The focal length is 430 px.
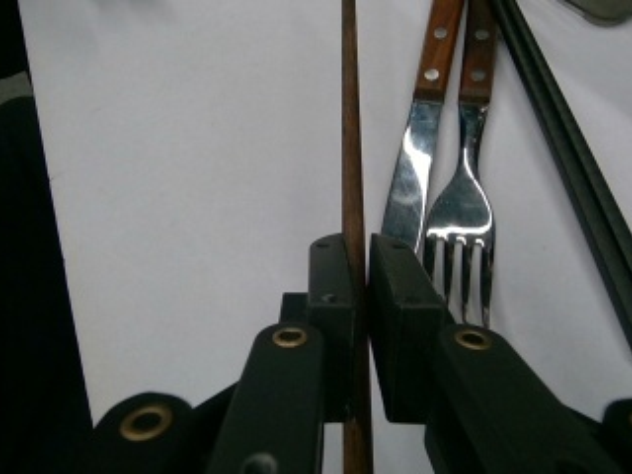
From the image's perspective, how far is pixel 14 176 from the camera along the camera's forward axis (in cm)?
29.7

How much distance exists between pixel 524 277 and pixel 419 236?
0.037 m

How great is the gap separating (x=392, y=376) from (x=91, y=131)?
0.688 ft

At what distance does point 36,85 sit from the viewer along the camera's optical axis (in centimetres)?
25.0

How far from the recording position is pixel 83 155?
0.695 ft

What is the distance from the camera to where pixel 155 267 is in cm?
17.0

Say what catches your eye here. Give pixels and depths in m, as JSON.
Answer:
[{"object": "held stick", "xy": [350, 119], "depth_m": 0.128}]

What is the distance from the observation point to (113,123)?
0.725ft

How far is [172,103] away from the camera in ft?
0.723

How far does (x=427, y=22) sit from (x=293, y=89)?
2.80 inches

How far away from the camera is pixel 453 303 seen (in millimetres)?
142

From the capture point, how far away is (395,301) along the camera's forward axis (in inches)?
2.92

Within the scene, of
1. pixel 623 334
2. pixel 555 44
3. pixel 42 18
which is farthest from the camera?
pixel 42 18

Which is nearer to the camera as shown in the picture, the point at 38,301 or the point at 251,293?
the point at 251,293

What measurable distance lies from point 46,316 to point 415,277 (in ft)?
0.823

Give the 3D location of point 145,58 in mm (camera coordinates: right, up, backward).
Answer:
(-98, 103, -245)

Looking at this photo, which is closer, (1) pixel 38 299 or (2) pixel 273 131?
(2) pixel 273 131

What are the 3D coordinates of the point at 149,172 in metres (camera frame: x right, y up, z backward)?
(-0.077, 0.030, -0.198)
